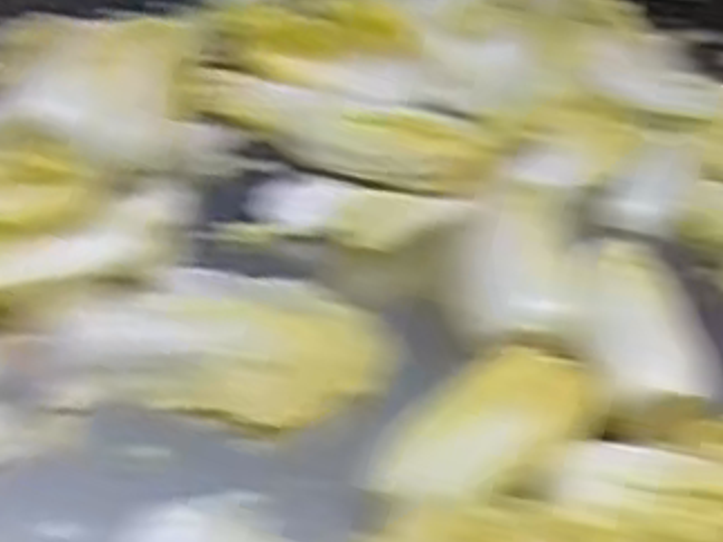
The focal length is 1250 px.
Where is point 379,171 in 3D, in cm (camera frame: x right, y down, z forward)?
(1.1, -5.9, 74.5)

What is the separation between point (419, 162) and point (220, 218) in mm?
124

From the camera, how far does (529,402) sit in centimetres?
58.0

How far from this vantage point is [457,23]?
83.2 centimetres

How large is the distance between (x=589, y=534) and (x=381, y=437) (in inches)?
4.25

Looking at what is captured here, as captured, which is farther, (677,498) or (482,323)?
(482,323)

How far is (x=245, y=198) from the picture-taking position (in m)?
0.725

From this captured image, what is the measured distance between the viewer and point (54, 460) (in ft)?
1.854

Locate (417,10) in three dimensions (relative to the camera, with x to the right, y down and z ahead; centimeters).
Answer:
(3.8, -17.9, 85.5)

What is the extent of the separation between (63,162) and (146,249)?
6.7 centimetres

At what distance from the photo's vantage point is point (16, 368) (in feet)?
2.017

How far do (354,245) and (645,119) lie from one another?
0.214 metres

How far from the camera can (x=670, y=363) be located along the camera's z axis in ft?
1.973

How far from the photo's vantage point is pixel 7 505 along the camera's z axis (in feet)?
1.780

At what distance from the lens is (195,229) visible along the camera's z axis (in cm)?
70.0

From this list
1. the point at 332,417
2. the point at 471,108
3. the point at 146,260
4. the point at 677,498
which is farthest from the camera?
the point at 471,108

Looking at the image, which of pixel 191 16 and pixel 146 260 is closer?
pixel 146 260

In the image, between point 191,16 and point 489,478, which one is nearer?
point 489,478

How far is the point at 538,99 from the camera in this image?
769 millimetres

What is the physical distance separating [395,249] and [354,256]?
0.023m

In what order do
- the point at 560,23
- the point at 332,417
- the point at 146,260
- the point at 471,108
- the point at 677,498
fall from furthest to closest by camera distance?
the point at 560,23 > the point at 471,108 > the point at 146,260 > the point at 332,417 > the point at 677,498

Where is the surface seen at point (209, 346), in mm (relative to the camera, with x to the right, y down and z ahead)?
(-76, 38, 632)

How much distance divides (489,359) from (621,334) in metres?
0.067
